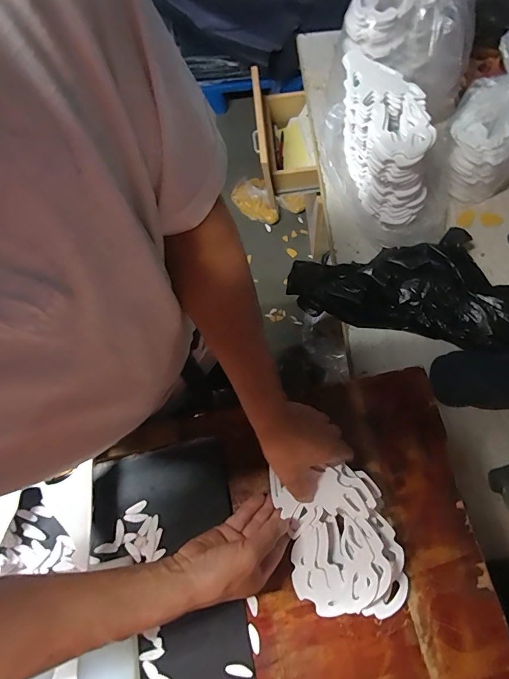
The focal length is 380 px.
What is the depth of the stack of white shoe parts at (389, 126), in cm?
69.8
